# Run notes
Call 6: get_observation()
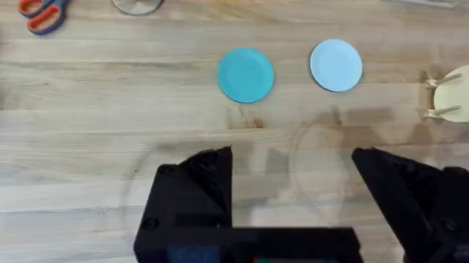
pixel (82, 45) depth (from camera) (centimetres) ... 51.6
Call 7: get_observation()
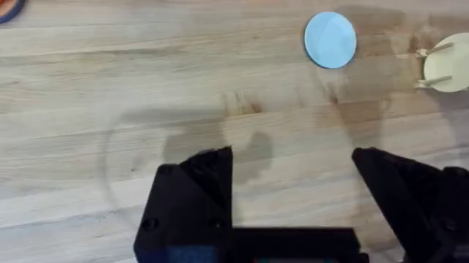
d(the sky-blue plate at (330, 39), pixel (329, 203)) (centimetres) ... 33.6
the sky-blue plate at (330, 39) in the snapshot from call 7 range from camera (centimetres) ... 54.3
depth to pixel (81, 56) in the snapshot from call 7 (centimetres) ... 45.6
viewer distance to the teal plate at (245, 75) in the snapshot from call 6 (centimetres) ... 54.1
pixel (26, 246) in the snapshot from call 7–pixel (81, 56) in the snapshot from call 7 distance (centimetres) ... 32.9
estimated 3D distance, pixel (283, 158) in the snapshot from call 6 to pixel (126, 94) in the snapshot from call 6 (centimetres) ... 33.3
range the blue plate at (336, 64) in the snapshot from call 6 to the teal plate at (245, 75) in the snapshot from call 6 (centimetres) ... 19.7
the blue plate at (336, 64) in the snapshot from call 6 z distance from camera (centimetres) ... 56.5
